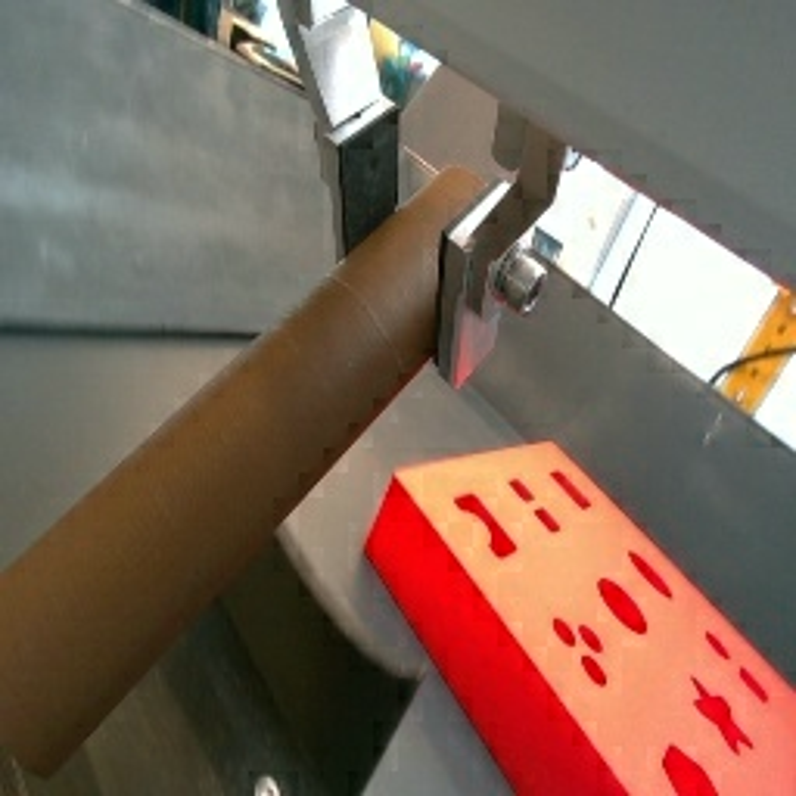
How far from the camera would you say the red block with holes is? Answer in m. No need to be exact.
0.26 m

